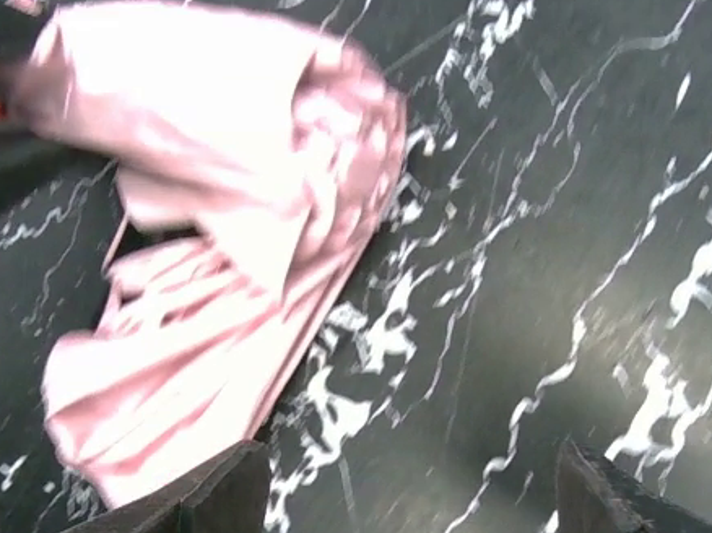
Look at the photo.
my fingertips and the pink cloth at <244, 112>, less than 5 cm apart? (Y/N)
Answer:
N.
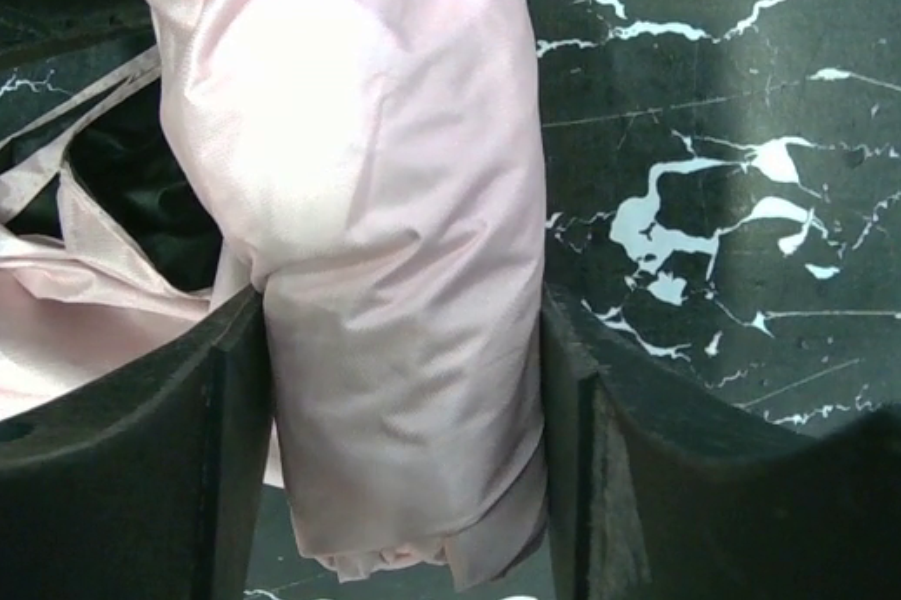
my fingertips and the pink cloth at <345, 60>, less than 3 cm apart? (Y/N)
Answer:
N.
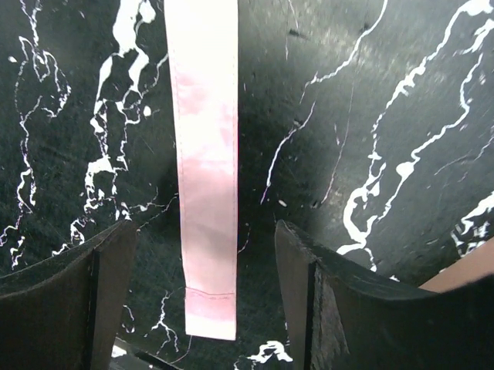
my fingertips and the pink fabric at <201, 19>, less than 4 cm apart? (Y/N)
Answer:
N.
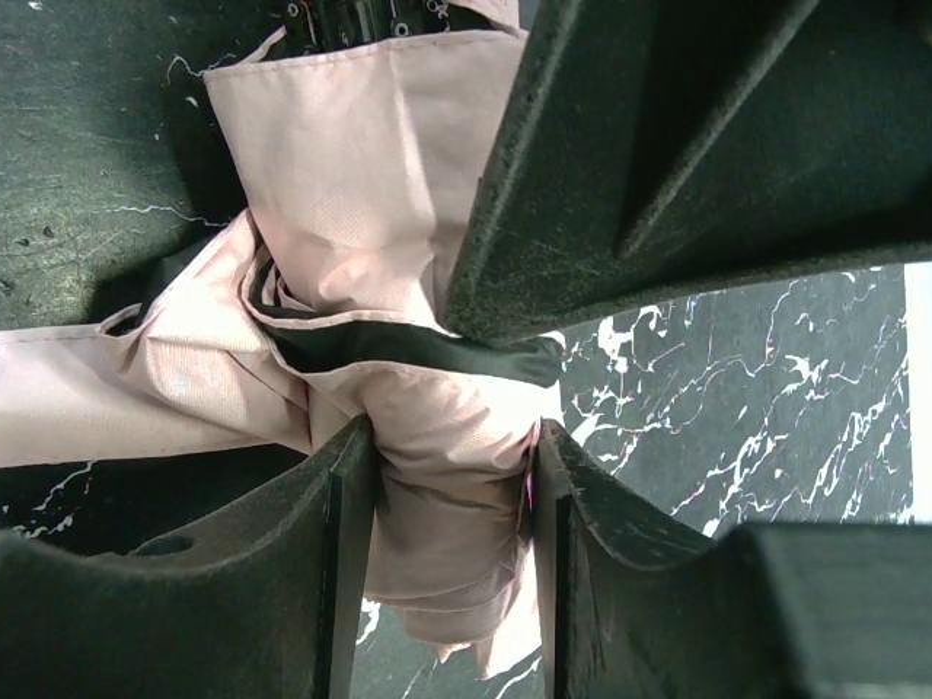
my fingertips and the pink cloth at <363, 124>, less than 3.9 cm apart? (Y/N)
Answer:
N.
